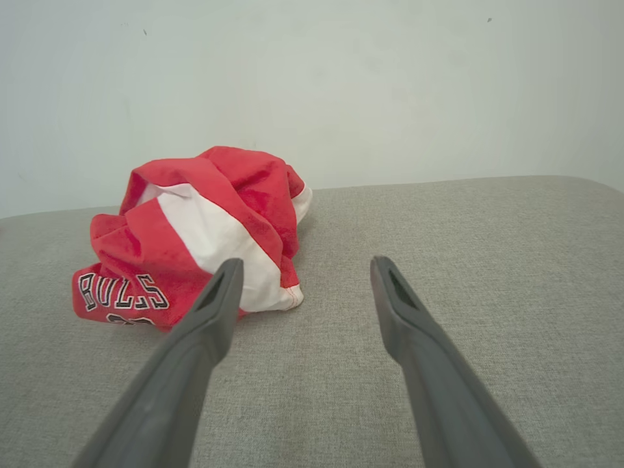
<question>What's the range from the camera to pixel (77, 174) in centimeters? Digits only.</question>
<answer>69.1</answer>
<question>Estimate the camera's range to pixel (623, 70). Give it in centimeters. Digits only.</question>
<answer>50.3</answer>
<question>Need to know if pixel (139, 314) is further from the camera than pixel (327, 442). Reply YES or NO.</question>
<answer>YES</answer>
